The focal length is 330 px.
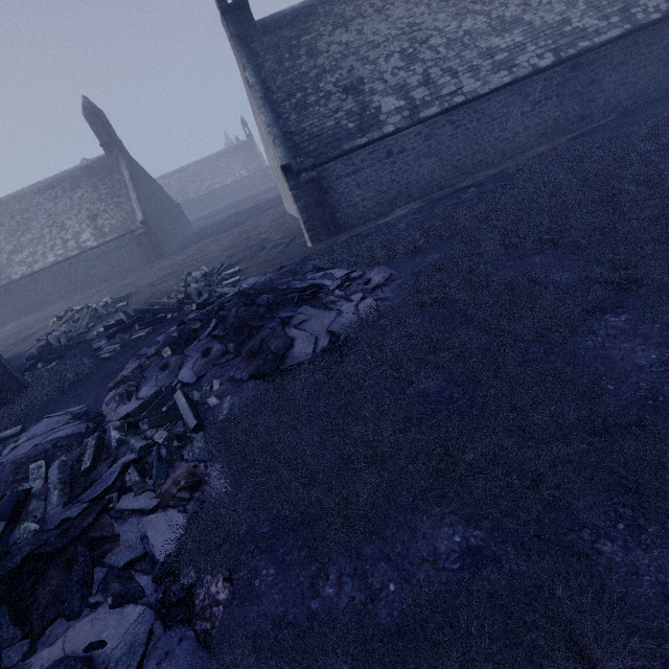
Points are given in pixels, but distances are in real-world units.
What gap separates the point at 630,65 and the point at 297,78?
14014 millimetres

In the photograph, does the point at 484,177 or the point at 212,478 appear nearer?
the point at 212,478

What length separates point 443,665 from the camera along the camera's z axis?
222 cm

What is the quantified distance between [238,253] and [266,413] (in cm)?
1521

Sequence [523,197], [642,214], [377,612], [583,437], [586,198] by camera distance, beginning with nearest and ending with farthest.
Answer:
[377,612]
[583,437]
[642,214]
[586,198]
[523,197]

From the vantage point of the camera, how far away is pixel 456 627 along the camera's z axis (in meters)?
2.46

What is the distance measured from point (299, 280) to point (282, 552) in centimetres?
764

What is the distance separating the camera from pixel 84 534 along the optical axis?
14.0 ft

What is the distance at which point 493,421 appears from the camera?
3.70 m

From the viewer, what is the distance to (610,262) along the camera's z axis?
5.47 m

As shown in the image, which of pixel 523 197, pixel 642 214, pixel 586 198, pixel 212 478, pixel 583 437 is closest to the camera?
pixel 583 437

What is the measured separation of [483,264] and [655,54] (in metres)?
16.3

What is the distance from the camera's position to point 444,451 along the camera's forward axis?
12.6ft

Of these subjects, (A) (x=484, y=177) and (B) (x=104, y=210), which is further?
(B) (x=104, y=210)

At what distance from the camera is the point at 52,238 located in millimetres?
27703

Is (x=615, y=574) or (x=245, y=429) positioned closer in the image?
(x=615, y=574)

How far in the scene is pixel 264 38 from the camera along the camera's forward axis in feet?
50.6

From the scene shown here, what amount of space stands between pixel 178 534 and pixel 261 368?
3073 millimetres

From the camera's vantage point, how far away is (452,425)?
4055 mm

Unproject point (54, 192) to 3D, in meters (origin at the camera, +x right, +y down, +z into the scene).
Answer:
(-24.40, -12.36, 29.19)

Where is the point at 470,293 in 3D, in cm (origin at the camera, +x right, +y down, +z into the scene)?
(249, -75, 611)

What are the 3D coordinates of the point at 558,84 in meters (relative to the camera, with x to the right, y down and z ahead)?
(9.22, -10.30, 13.76)

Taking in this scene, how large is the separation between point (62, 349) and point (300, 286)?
438 inches
